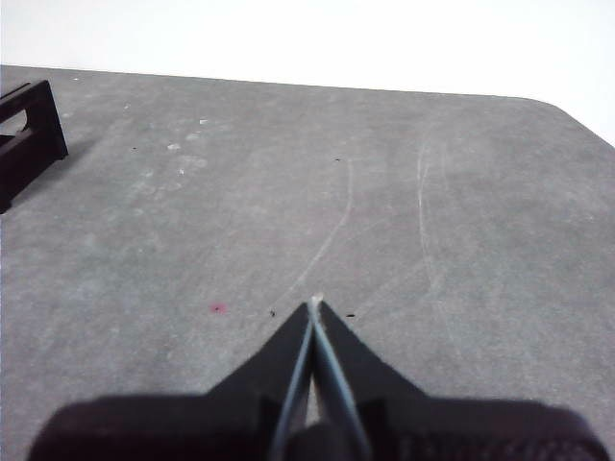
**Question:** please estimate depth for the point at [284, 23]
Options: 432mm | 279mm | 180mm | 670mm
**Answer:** 670mm

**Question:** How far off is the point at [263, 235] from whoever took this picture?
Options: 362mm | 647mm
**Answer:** 362mm

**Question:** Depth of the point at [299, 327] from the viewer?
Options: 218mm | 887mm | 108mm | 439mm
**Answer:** 108mm

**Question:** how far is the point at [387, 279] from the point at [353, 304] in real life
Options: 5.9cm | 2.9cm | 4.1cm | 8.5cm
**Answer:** 4.1cm

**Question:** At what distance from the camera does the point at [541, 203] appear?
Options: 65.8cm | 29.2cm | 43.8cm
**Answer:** 43.8cm

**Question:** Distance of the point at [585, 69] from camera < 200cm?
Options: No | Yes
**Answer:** Yes

